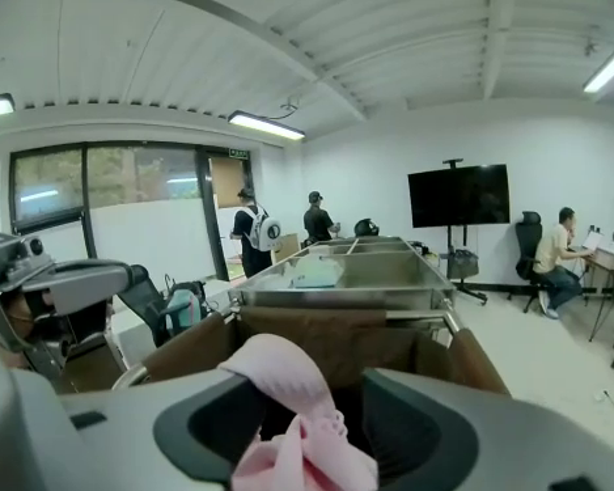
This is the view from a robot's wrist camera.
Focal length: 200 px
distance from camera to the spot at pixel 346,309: 32.7 cm
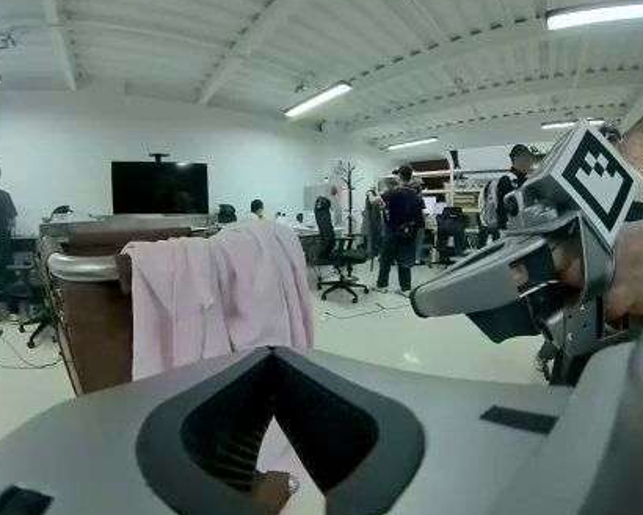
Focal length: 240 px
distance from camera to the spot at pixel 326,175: 483.9 cm
